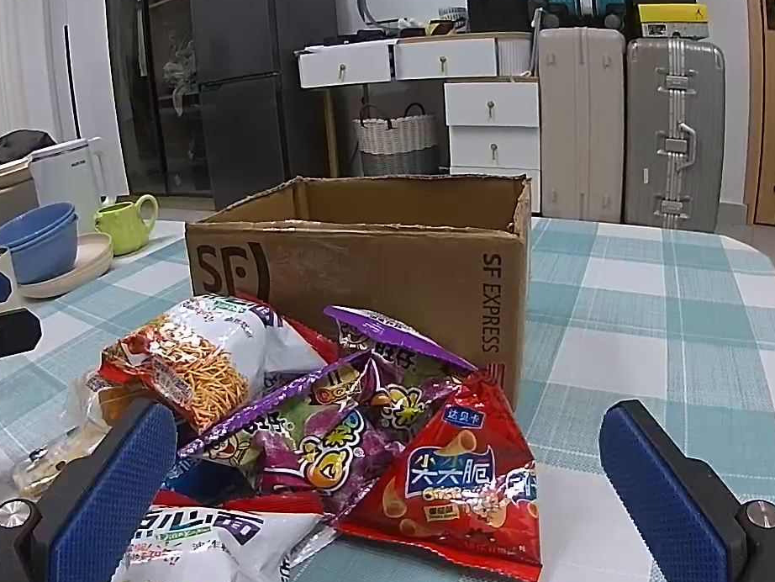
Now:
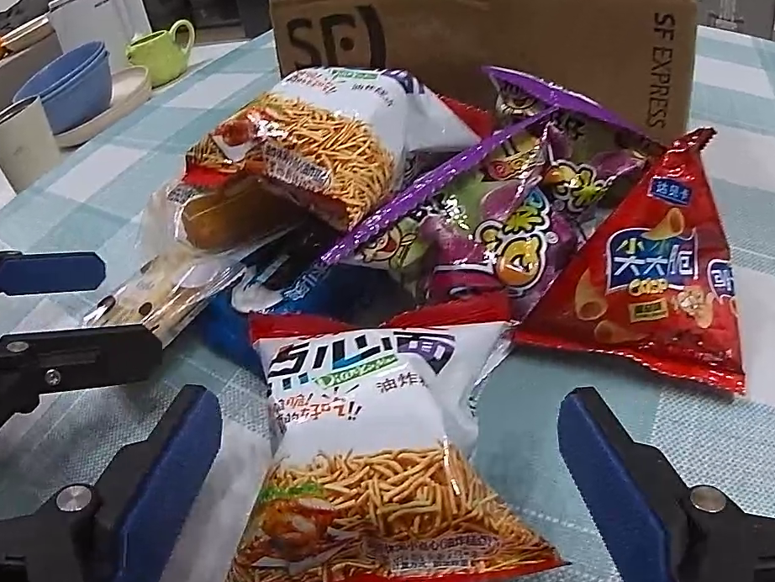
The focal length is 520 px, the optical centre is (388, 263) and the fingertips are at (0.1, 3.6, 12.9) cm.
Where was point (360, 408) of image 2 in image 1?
[178, 558]
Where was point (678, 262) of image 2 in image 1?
[475, 473]
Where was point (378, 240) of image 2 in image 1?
[220, 444]
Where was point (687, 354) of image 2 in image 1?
[481, 548]
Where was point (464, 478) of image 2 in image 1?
out of view
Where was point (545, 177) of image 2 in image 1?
[368, 401]
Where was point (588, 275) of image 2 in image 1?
[394, 482]
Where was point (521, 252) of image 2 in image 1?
[332, 462]
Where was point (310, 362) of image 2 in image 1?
[157, 523]
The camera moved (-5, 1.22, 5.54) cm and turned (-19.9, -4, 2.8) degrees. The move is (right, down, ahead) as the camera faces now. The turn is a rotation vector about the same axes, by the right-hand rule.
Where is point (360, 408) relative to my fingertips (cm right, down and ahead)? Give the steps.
Match in image 1: (178, 558)
Lens distortion: too large to triangulate
Depth ≈ 12.3 cm
Right of the camera = (x - centre x) * depth / focal length = (360 - 388) * 12.3 / 520 = -0.7 cm
Down from the camera = (y - centre y) * depth / focal length = (408 - 263) * 12.3 / 520 = 3.4 cm
From the fingertips = (right, down, depth) - fingertips = (-0.7, 3.4, 12.3) - (0.1, 3.6, 12.9) = (-0.8, -0.2, -0.6) cm
Between the fingers? yes
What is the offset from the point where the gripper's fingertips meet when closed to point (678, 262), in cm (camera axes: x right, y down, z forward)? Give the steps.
Match in image 1: (475, 473)
Lens distortion: too large to triangulate
Depth ≈ 16.1 cm
Right of the camera ≈ 10.1 cm
Down from the camera ≈ 0.0 cm
From the fingertips = (right, down, depth) - fingertips = (10.1, 0.0, 16.1) - (0.1, 3.6, 12.9) = (10.0, -3.6, 3.2) cm
Between the fingers? no
